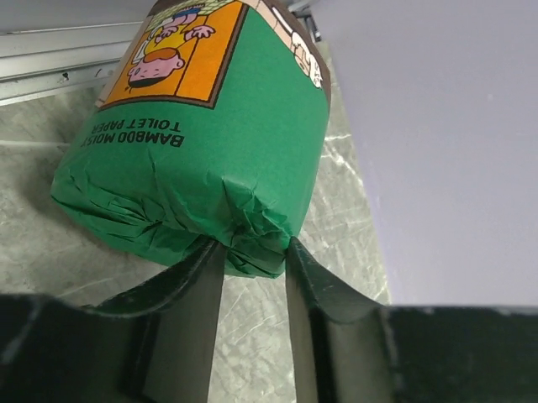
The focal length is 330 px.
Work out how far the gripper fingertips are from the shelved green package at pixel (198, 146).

0.055 meters from the fingertips.

